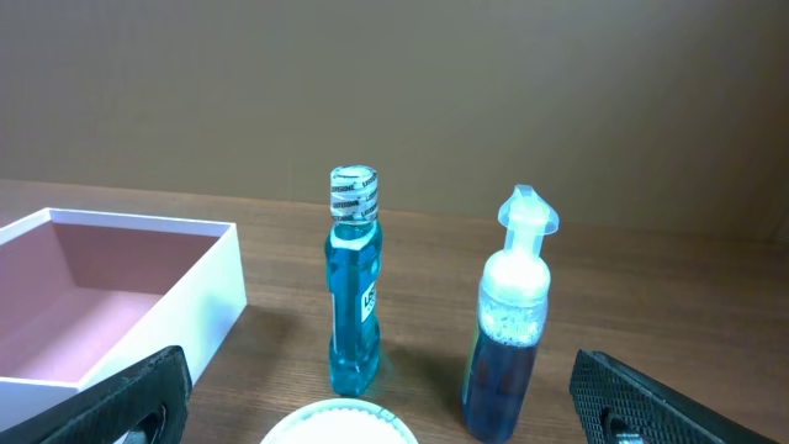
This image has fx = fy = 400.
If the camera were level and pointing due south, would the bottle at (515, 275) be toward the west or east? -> west
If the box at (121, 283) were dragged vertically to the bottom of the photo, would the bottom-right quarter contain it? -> no
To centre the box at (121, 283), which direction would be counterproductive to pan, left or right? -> right
